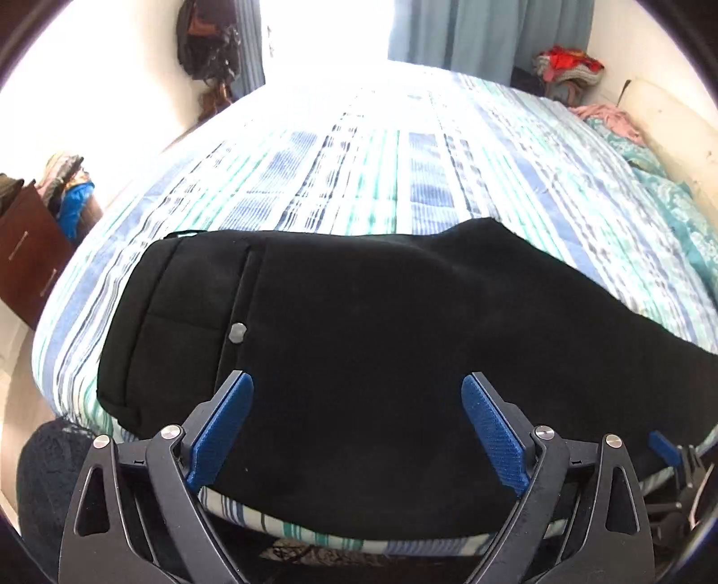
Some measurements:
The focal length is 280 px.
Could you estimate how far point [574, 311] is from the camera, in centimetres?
The depth is 23 centimetres.
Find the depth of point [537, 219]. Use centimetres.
Estimated at 33 centimetres.
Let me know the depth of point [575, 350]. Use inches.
About 8 inches.
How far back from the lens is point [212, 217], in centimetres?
Maybe 32 centimetres.
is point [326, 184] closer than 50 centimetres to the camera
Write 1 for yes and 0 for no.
1
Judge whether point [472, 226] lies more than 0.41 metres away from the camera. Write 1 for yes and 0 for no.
0
